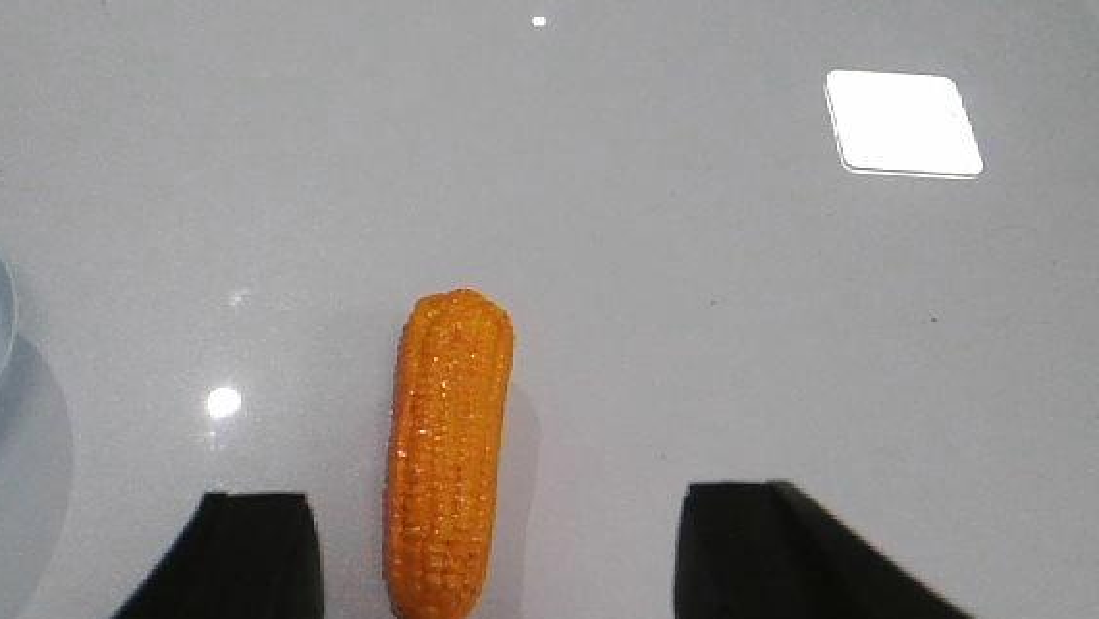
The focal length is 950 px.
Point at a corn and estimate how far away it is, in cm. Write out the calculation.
Pixel: (454, 363)
Endpoints: (390, 462), (495, 474)
Apparent span = sqrt((495 - 390)^2 + (474 - 462)^2) = 106 px
True span ≈ 3.8 cm
Depth = focal length * true span / apparent span = 950 * 3.8 / 106 = 34.1 cm
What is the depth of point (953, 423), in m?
0.41
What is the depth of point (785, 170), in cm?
49.4
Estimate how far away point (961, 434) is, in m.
0.40
